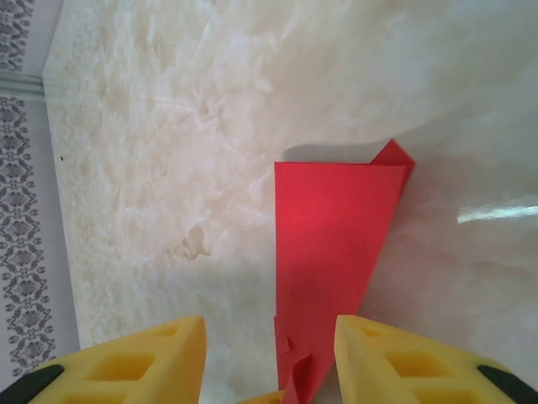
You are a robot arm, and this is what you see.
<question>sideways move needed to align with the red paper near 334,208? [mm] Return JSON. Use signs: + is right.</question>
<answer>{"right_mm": 32}</answer>
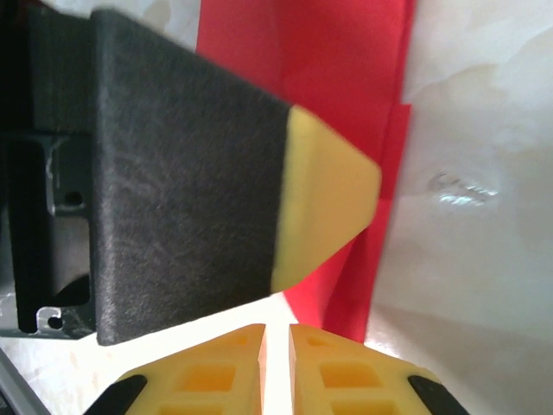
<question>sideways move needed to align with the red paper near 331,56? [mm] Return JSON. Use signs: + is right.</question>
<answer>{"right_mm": 17}</answer>
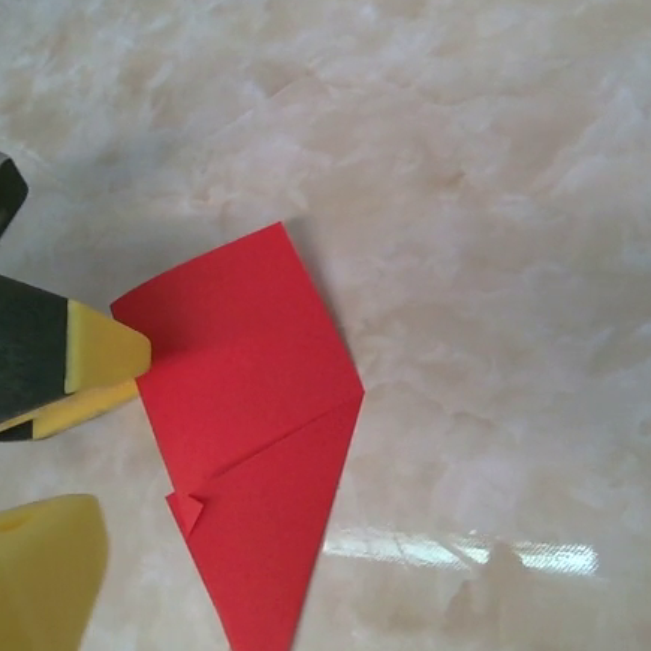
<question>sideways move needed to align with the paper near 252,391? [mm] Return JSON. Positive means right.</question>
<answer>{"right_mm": -61}</answer>
